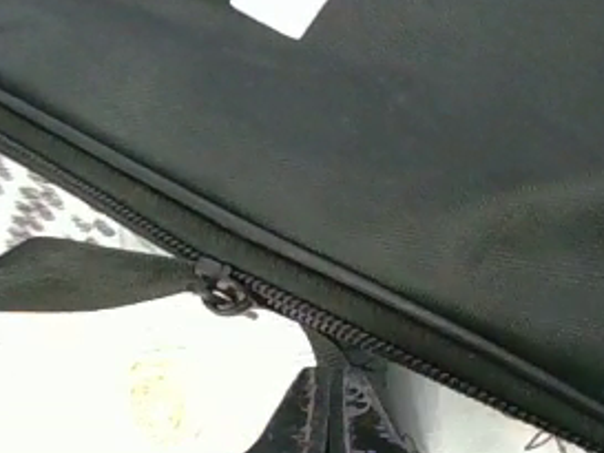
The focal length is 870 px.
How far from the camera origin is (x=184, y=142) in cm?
18.1

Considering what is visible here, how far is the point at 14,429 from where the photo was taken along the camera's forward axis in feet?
0.683

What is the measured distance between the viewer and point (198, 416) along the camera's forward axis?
185 mm

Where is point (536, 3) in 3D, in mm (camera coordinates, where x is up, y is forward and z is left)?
(38, 150, -40)

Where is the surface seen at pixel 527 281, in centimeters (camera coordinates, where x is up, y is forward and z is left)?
(-1.0, 15.1, -4.0)

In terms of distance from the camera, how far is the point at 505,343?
15.1 centimetres

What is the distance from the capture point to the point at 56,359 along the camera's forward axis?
0.204m

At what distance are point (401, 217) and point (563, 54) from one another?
0.133ft

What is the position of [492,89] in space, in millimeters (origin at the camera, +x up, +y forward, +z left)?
(24, 154, -34)

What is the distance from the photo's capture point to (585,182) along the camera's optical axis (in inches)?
5.79

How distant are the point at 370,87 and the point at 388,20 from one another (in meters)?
0.012

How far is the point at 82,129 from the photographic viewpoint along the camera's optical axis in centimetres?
19.2

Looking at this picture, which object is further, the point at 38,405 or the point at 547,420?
the point at 38,405

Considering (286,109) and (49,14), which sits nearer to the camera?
(286,109)

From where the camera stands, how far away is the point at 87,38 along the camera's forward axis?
193mm

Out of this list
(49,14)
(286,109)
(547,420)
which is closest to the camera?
(547,420)

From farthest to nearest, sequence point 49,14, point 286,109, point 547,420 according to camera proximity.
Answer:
point 49,14
point 286,109
point 547,420

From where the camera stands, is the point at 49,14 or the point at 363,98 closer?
the point at 363,98

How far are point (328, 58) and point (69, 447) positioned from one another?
0.351 ft

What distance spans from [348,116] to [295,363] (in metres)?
0.051

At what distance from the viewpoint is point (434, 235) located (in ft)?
0.521

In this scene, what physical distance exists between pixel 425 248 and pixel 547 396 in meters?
0.034

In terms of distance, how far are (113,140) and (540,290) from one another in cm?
9.5
